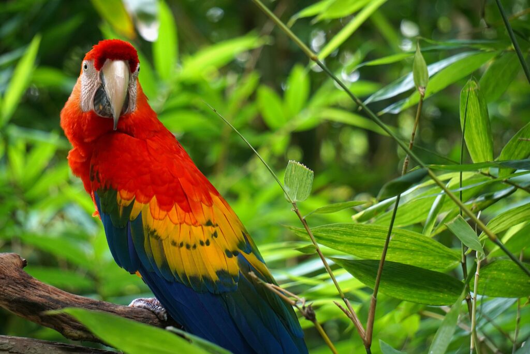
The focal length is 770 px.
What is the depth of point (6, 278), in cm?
97.1
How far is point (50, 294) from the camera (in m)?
0.98
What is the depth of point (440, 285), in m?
0.87
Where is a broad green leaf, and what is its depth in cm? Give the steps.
Position in the image: (375, 242)
Endpoints: (288, 226), (459, 258)
Apparent size = √((459 - 288)² + (258 - 226)²) = 174 px
True size ≈ 20.0 cm
Depth = focal length · true size / apparent size = 770 · 20.0 / 174 = 88.5 cm
